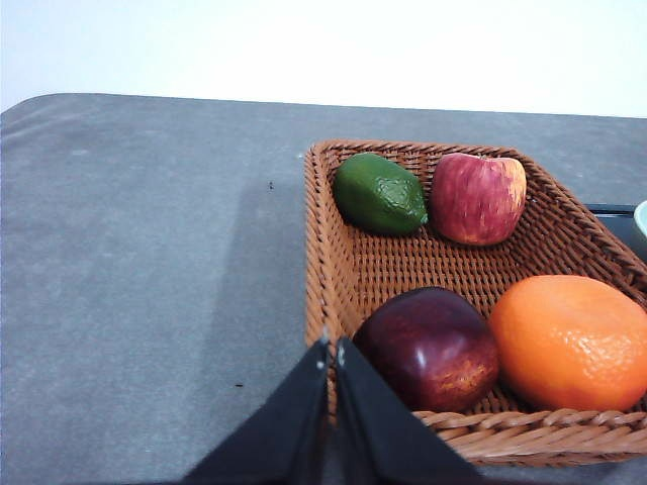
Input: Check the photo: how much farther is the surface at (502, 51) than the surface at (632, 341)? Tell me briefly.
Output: About 473 millimeters further away.
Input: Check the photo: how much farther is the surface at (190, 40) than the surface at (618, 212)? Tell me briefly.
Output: About 189 millimeters further away.
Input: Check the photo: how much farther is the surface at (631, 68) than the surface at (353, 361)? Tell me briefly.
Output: About 596 millimeters further away.
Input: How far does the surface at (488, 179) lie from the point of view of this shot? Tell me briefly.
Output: Somewhere near 328 millimeters.
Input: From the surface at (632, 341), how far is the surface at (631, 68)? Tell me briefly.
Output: Around 670 millimeters.
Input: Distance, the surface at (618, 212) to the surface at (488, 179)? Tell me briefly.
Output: About 208 millimeters.
